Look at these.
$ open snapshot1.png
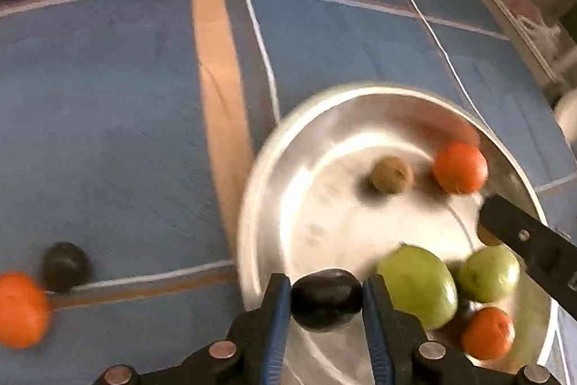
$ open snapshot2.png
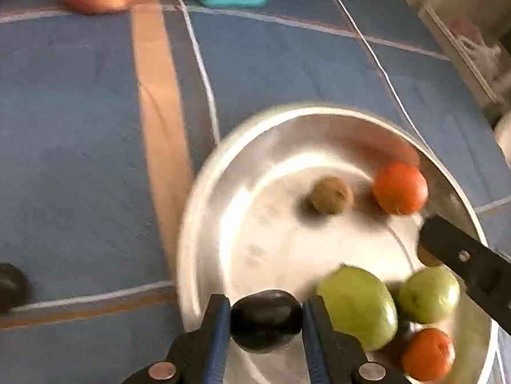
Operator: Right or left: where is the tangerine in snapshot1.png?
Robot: right
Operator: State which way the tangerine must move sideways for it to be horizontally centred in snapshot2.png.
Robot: left
